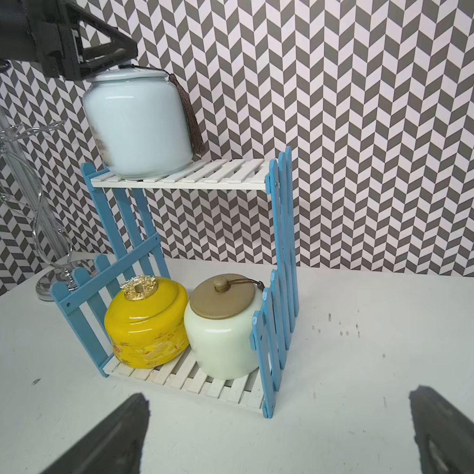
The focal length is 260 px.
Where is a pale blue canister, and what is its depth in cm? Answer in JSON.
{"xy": [137, 122], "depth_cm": 32.2}
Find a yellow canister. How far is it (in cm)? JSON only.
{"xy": [147, 324], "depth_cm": 38.7}
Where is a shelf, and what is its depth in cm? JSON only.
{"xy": [218, 172], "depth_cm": 35.2}
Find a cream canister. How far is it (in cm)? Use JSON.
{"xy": [221, 340], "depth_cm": 36.0}
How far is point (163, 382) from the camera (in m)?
0.401
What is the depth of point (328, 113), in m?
0.500
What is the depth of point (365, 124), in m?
0.496
